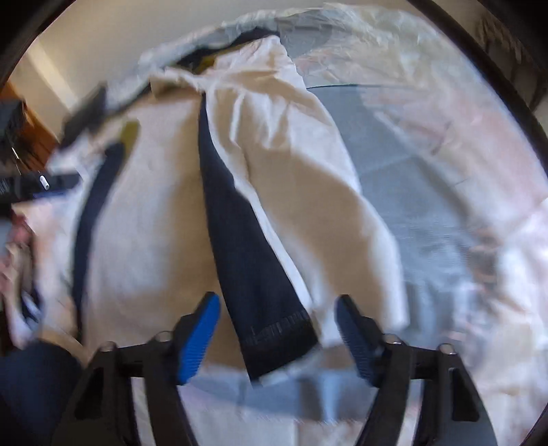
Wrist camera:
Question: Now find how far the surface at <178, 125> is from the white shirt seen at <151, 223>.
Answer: About 16.8 cm.

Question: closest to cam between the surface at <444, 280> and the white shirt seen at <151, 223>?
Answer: The surface at <444, 280>.

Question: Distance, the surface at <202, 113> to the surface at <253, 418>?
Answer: About 32.1 cm.

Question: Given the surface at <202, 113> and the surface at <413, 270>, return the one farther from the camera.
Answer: The surface at <202, 113>.

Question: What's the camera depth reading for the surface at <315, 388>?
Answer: About 11.4 cm.

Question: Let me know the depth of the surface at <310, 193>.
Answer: About 15.4 cm.

